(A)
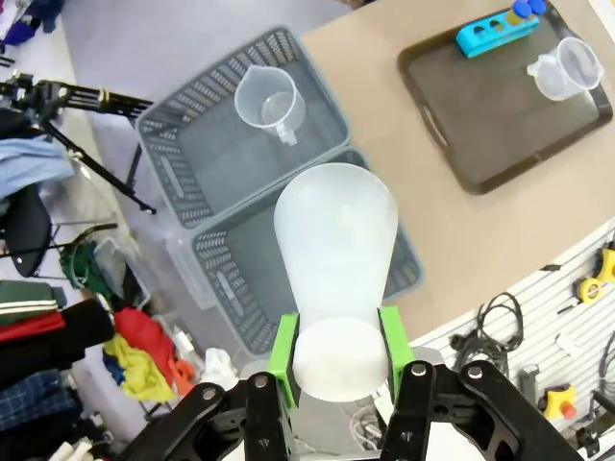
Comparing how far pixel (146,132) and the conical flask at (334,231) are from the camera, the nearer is the conical flask at (334,231).
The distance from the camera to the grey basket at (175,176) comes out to 57.9 cm.
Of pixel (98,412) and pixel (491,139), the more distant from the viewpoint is pixel (98,412).
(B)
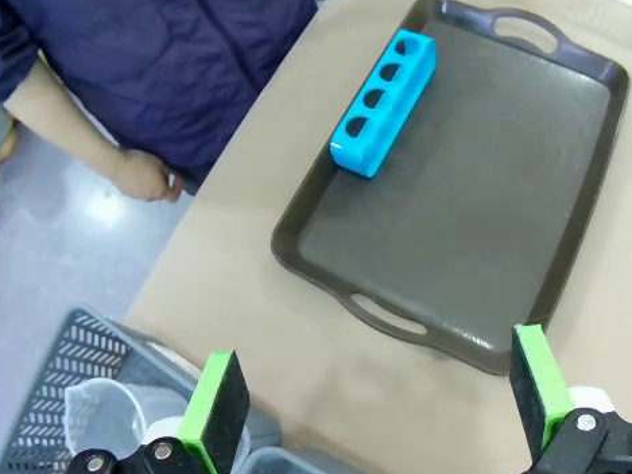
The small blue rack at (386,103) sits 48.9 cm from the camera.
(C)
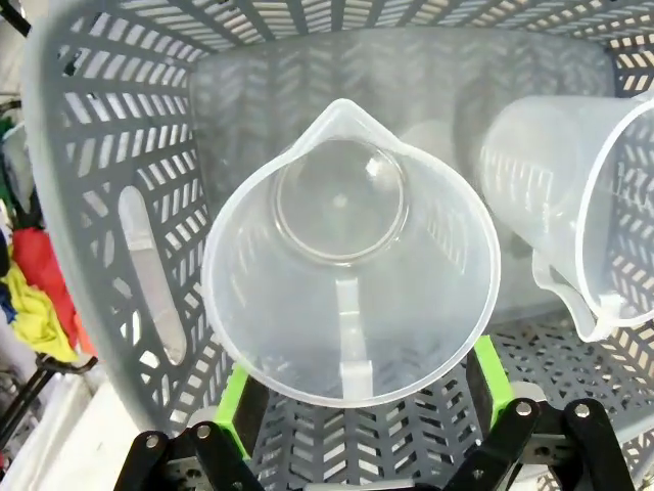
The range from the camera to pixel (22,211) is 95.7 cm.
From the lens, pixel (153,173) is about 15.5 cm away.
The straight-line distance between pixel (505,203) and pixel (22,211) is 138.8 cm.
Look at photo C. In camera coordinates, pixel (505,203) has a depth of 17.2 cm.
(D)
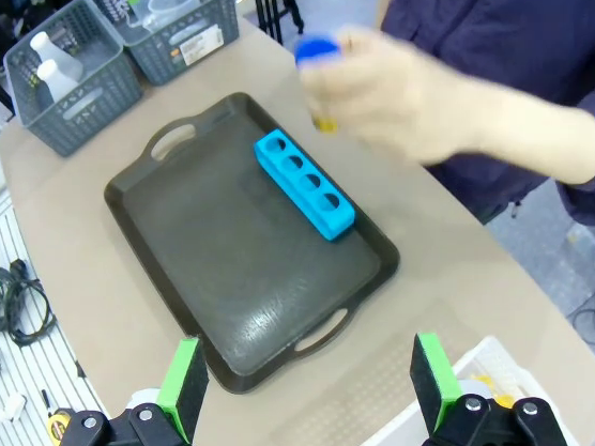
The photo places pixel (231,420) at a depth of 46.0 cm.
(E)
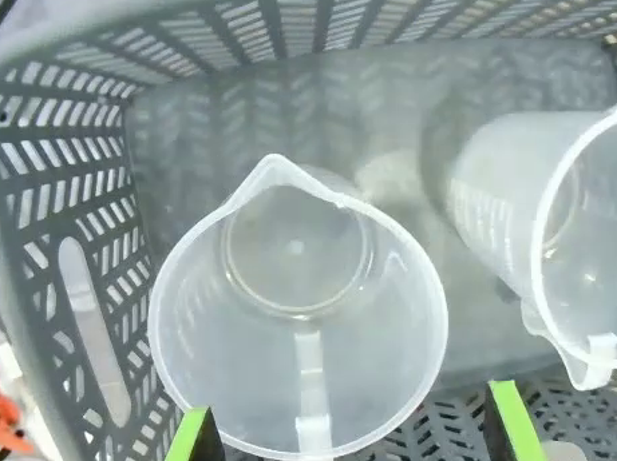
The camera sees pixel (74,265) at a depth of 19.0 cm.
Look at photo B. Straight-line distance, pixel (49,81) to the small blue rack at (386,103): 45.9 cm.
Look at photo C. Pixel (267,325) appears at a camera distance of 13.6 cm.
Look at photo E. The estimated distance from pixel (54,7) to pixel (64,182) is 114.3 cm.
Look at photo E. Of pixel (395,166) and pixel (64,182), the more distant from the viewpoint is pixel (395,166).
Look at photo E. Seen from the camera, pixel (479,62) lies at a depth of 23.8 cm.
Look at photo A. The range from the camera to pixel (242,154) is 62.3 cm.
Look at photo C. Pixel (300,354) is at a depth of 13.5 cm.
